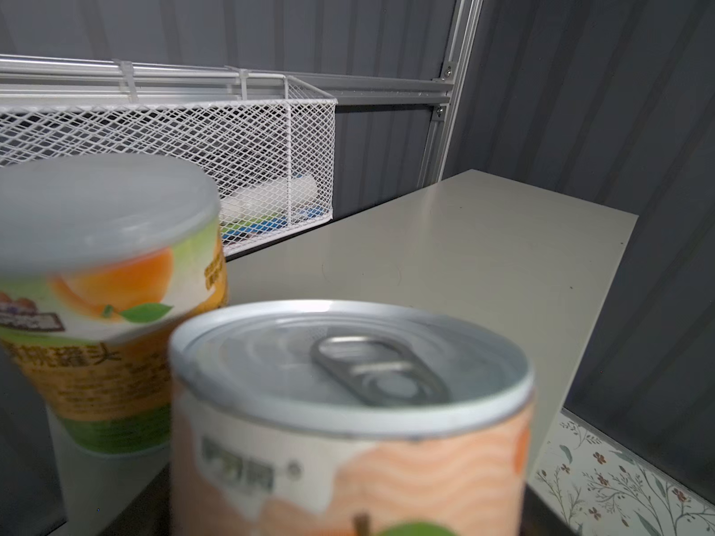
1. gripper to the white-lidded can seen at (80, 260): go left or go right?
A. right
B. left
B. left
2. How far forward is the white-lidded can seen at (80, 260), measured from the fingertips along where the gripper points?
1.1 centimeters
